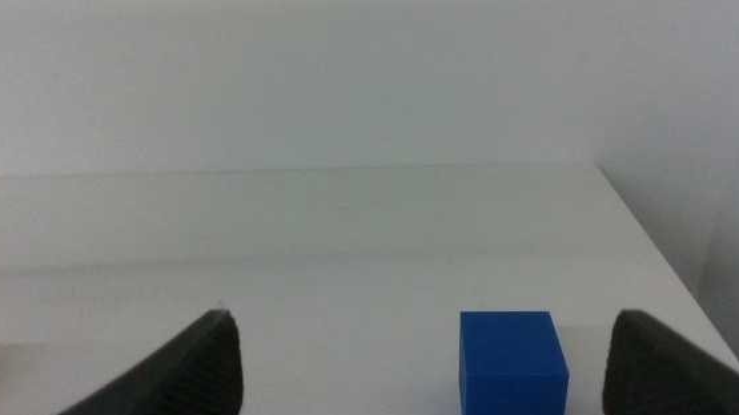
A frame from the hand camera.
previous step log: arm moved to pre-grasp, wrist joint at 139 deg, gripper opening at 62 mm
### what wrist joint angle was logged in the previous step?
The wrist joint was logged at 139 deg.

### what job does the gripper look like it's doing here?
It looks like the gripper is lining up to pick up the blue block.

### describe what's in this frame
A blue block sits on a plain white surface near the right-hand dark gripper finger, with pale walls behind and to the right.

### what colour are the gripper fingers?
Black, or very dark

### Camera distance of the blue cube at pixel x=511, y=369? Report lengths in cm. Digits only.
29.6

